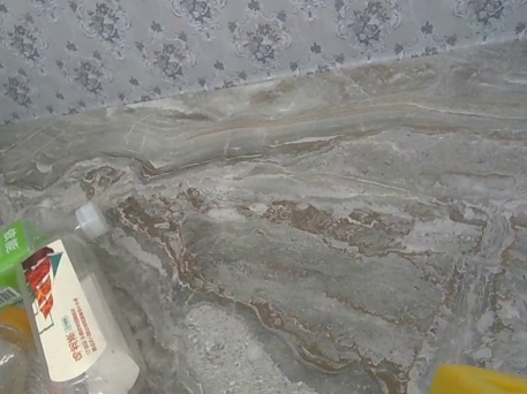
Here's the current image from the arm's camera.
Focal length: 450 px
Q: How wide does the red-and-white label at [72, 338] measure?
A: 1.7 in
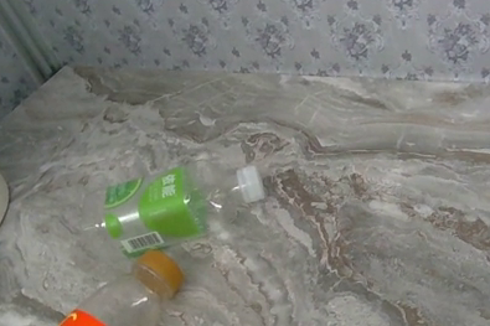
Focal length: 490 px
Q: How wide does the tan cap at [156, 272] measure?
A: 1.1 in
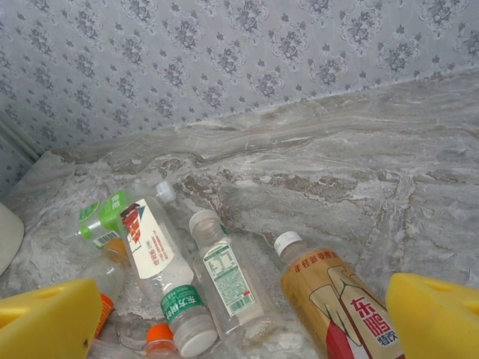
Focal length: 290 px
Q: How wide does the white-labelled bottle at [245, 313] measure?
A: 2.1 in
